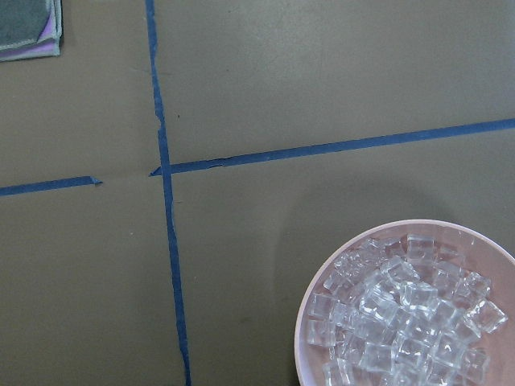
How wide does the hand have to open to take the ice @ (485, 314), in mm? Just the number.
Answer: 26
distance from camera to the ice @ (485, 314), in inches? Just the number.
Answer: 13.1
